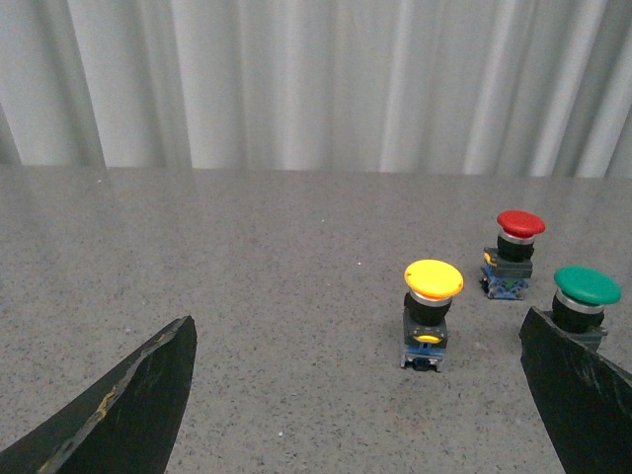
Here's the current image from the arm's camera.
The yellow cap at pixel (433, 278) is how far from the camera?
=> Relative to the camera, the yellow cap at pixel (433, 278) sits at a depth of 26.3 cm.
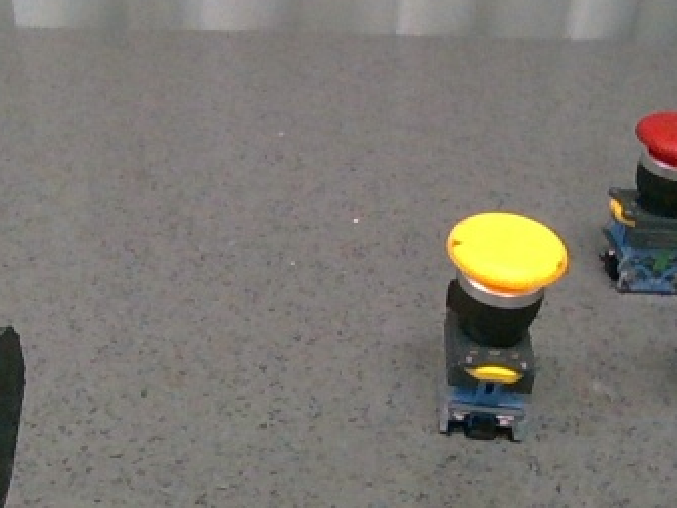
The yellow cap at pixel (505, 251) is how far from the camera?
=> Relative to the camera, the yellow cap at pixel (505, 251) sits at a depth of 26.3 cm.
